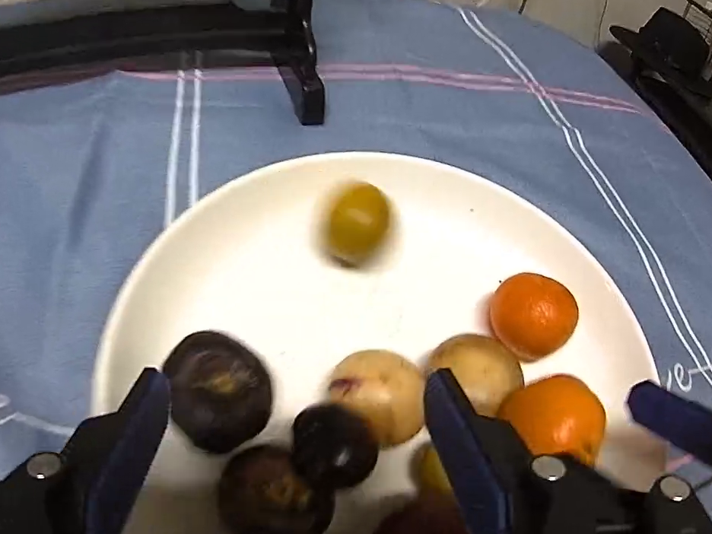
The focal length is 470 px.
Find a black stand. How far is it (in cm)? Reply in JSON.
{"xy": [82, 22], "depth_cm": 29.3}
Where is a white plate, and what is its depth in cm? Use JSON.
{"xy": [446, 197], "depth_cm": 24.8}
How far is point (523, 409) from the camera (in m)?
0.146
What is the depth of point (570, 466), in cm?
7.1
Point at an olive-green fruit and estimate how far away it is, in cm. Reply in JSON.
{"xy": [357, 224], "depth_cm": 20.9}
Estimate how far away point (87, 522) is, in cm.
6.3
